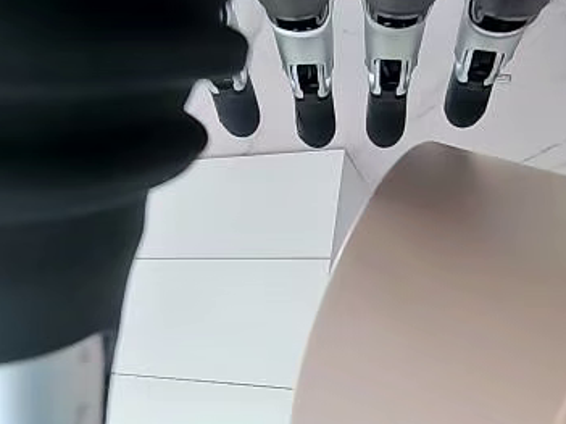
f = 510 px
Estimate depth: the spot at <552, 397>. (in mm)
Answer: about 86 millimetres
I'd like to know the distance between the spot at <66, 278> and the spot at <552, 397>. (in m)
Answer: about 0.08 metres
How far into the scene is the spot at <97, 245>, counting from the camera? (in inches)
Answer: about 3 inches
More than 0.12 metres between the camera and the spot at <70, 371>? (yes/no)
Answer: no
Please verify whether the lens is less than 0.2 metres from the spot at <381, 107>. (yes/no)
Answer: yes
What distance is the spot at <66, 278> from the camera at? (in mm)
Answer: about 67 millimetres
